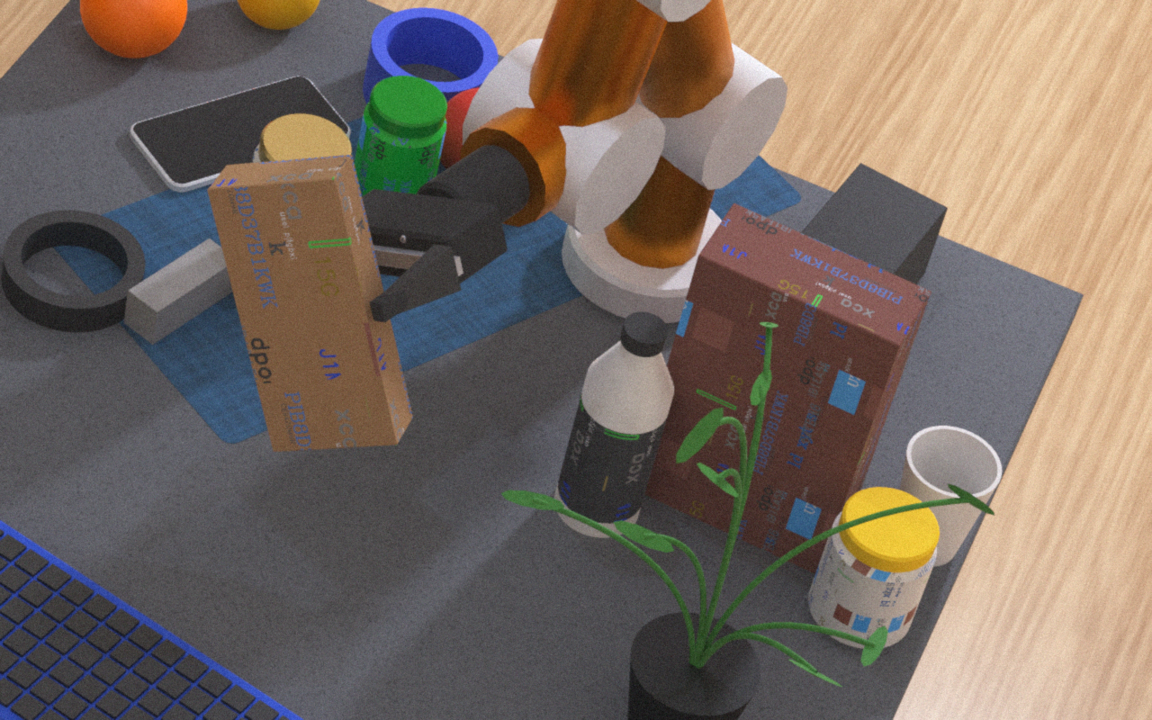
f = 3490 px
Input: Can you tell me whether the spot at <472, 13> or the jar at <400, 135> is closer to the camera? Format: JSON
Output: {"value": "jar at <400, 135>"}
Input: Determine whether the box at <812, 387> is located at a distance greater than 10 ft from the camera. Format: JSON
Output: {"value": false}
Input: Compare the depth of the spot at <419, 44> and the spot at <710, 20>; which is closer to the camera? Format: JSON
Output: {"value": "spot at <710, 20>"}
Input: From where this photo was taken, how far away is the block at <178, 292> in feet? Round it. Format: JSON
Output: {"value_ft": 8}
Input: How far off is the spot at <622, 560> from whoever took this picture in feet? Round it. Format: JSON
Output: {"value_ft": 8}
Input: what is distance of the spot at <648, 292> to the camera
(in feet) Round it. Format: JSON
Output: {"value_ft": 8}
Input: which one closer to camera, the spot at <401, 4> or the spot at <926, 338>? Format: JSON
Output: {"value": "spot at <926, 338>"}
